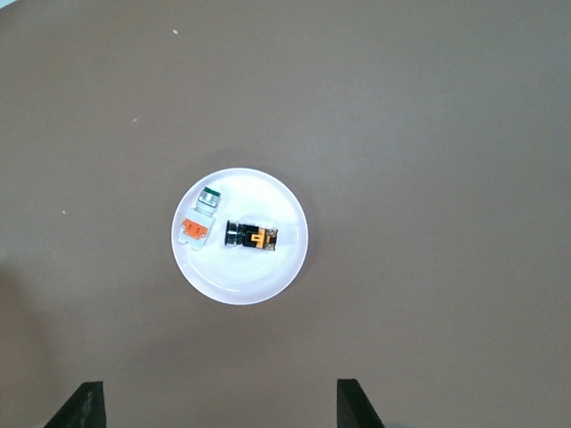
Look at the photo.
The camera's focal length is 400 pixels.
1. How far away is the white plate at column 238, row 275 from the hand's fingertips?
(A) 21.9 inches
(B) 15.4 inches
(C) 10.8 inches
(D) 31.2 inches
B
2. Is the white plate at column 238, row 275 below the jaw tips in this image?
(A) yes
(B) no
B
